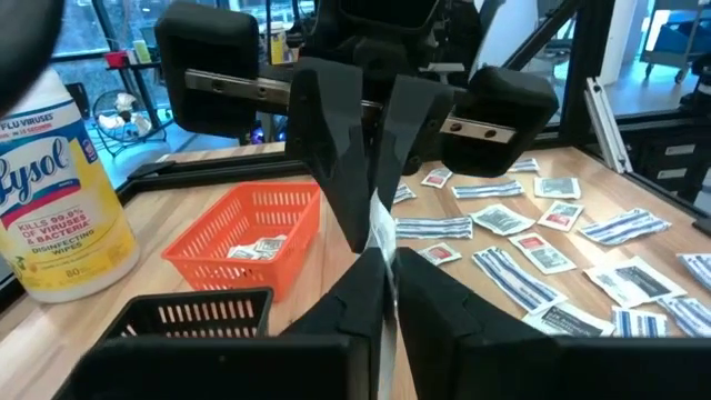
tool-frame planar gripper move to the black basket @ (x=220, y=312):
4.6 inches to the left / 4.6 inches down
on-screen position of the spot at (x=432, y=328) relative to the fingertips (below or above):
below
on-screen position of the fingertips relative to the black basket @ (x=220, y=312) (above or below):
above
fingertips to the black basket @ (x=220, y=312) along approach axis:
5.3 inches
